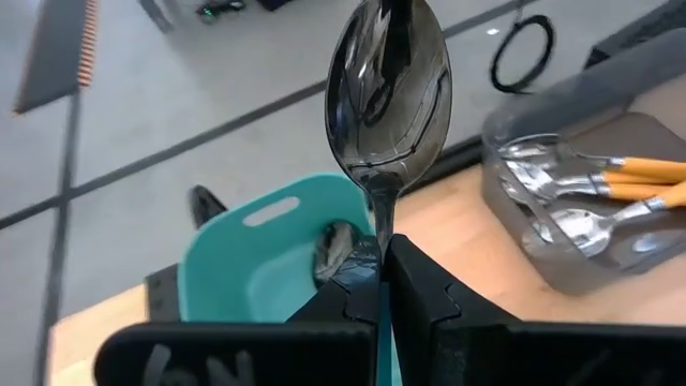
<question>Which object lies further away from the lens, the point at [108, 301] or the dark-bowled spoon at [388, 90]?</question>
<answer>point at [108, 301]</answer>
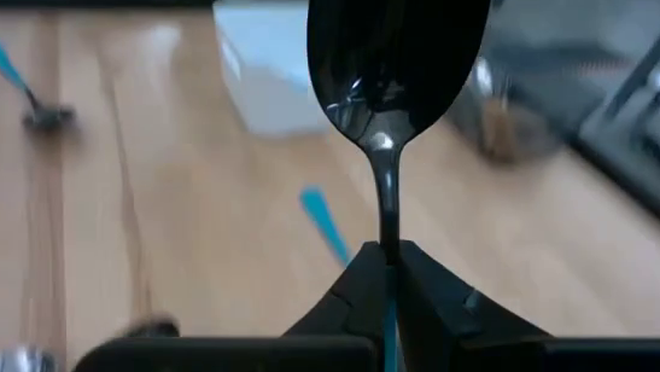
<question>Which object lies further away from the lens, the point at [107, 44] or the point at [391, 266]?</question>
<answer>point at [107, 44]</answer>
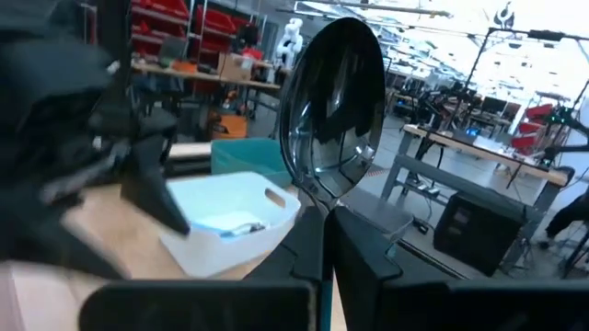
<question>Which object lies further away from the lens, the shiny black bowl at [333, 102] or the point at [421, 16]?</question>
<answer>point at [421, 16]</answer>
